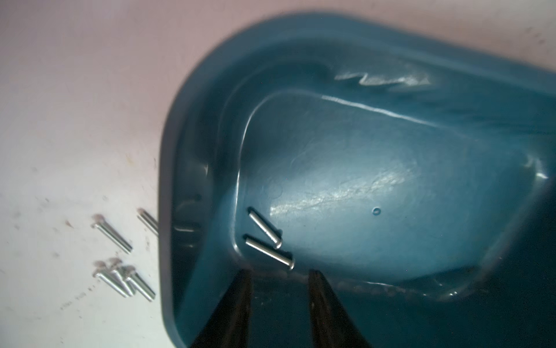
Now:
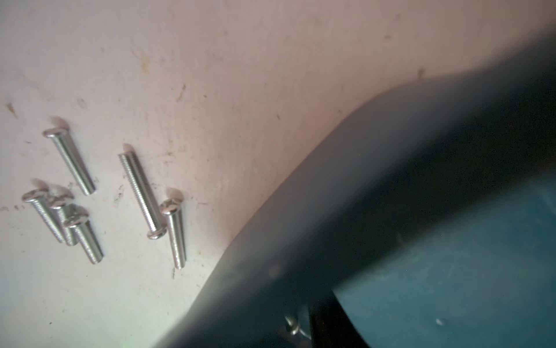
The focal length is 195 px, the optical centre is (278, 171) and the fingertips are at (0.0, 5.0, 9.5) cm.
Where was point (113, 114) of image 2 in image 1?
[124, 195]
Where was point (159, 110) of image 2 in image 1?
[148, 179]
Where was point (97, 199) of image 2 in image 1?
[135, 254]
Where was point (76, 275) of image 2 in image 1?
[143, 320]
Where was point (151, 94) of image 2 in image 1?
[139, 173]
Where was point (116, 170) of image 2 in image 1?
[140, 228]
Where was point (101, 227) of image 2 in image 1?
[146, 272]
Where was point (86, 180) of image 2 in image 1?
[125, 244]
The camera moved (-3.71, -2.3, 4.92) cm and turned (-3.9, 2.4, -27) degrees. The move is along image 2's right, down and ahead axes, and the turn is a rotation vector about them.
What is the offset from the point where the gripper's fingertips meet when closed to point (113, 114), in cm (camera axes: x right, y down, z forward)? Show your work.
Same point in image 1: (124, 195)
Lens distortion: small
With the camera's turn undone = (124, 195) rotated by (3.9, -2.4, 27) degrees = (119, 105)
Parallax in y = 105 - 114 = -9 px, too small to triangulate
Estimated depth: about 8.6 cm
Right of the camera: about -7.3 cm
Down from the camera: about -2.3 cm
Offset = (right, down, depth) - fingertips = (-7.3, -2.3, 8.6) - (0.0, 5.0, 9.5) = (-7.3, -7.3, -0.9) cm
If I closed now, would that point be between the fingertips? no
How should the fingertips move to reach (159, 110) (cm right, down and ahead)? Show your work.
Same point in image 1: (148, 179)
Lens distortion: small
With the camera's turn undone = (148, 179) rotated by (3.9, -2.4, 27) degrees = (149, 102)
Parallax in x = 149 - 159 = -10 px
Pixels from centre = 149 - 278 = -129 px
Depth = (focal length * move right - pixels from centre * move ahead) / parallax = (195 * (-3.71) - (-129) * 4.92) / (-10) = (-723.45 - (-634.68)) / (-10) = -88.77 / (-10) = 8.9 cm
Right of the camera: about -5.5 cm
Down from the camera: about -2.6 cm
Offset = (right, down, depth) - fingertips = (-5.5, -2.6, 8.9) - (0.0, 5.0, 9.5) = (-5.5, -7.6, -0.6) cm
If I closed now, would that point be between the fingertips? no
